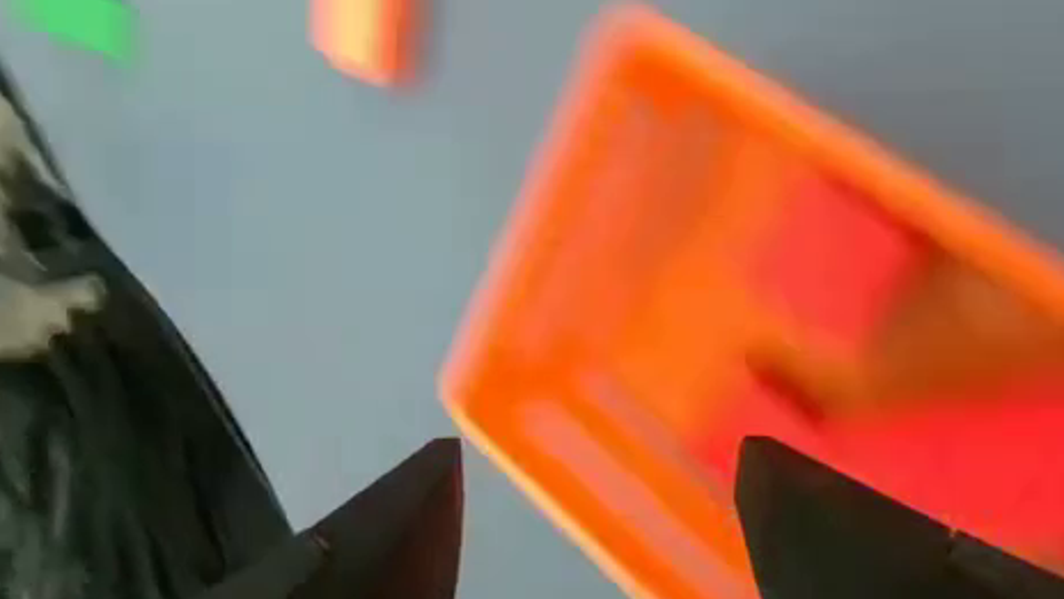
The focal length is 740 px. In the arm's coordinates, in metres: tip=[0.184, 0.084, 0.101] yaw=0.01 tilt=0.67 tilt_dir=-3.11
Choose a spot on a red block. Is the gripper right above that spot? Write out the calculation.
Red block: pixel (1058, 464)
Going straight down, the gripper lands at: (785, 328)
Gap right in the picture ≈ 0.055 m
Gap up in the picture ≈ -0.019 m
Picture right, in the arm's axes = (cos(yaw), sin(yaw)) = (cos(0.01), sin(0.01)) = (1.000, 0.010)
Picture up, in the arm's axes = (-sin(yaw), cos(yaw)) = (-0.010, 1.000)
Move = gap right · picture right + gap up · picture up = 0.055 · (1.000, 0.010) + (-0.019) · (-0.010, 1.000) = (0.055, -0.018) m
New position = tip + move = (0.184, 0.084) + (0.055, -0.018) = (0.239, 0.066) m
Length of the move = √(0.055² + (-0.018)²) = 0.058 m
Lined up (within 0.02 m)? 0.058 ≥ 0.02, so no
